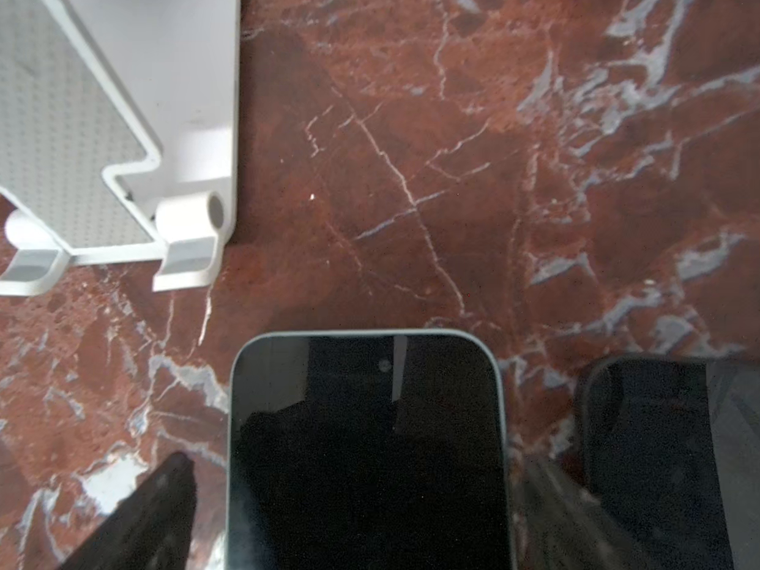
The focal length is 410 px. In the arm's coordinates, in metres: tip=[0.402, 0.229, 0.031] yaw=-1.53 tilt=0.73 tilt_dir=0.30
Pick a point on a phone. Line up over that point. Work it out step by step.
Phone: at (369, 510)
Where the gripper would land: (356, 460)
Offset right in the picture ≈ 0.004 m
Offset up in the picture ≈ -0.011 m
Picture right, in the arm's axes = (cos(yaw), sin(yaw)) = (cos(-1.53), sin(-1.53)) = (0.041, -0.999)
Picture up, in the arm's axes = (-sin(yaw), cos(yaw)) = (0.999, 0.041)
Move = offset right × picture right + offset up × picture up = 0.004 × (0.041, -0.999) + (-0.011) × (0.999, 0.041) = (-0.011, -0.004) m
New position = tip + move = (0.402, 0.229) + (-0.011, -0.004) = (0.391, 0.225) m
Distance to move = √((-0.011)² + (-0.004)²) = 0.012 m
Lined up to begin with (within 0.02 m)? 0.012 < 0.02, so yes
